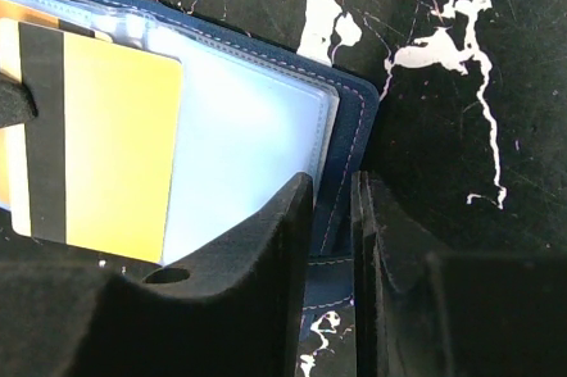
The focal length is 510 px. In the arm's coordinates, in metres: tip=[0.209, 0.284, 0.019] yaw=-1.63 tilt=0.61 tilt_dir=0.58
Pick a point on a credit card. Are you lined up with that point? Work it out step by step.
Credit card: pixel (91, 163)
Where the gripper would land if lowered straight down: (332, 179)
Gap right in the picture ≈ -0.083 m
Gap up in the picture ≈ -0.006 m, ignoring height (the point only appears above the landing spot because of the viewpoint)
Picture right, in the arm's axes = (cos(yaw), sin(yaw)) = (cos(-1.63), sin(-1.63)) = (-0.059, -0.998)
Picture up, in the arm's axes = (-sin(yaw), cos(yaw)) = (0.998, -0.059)
Move = gap right × picture right + gap up × picture up = -0.083 × (-0.059, -0.998) + (-0.006) × (0.998, -0.059) = (-0.001, 0.083) m
New position = tip + move = (0.209, 0.284) + (-0.001, 0.083) = (0.208, 0.367) m
Distance to move = √((-0.001)² + 0.083²) = 0.083 m
Lined up (within 0.02 m)? 0.083 ≥ 0.02, so no
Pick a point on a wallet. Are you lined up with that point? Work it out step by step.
Wallet: pixel (268, 113)
Where the gripper would land if lowered straight down: (332, 179)
Gap right in the picture ≈ -0.019 m
Gap up in the picture ≈ 0.019 m
Picture right, in the arm's axes = (cos(yaw), sin(yaw)) = (cos(-1.63), sin(-1.63)) = (-0.059, -0.998)
Picture up, in the arm's axes = (-sin(yaw), cos(yaw)) = (0.998, -0.059)
Move = gap right × picture right + gap up × picture up = -0.019 × (-0.059, -0.998) + 0.019 × (0.998, -0.059) = (0.020, 0.018) m
New position = tip + move = (0.209, 0.284) + (0.020, 0.018) = (0.229, 0.302) m
Distance to move = √(0.020² + 0.018²) = 0.027 m
Lined up (within 0.02 m)? 0.027 ≥ 0.02, so no
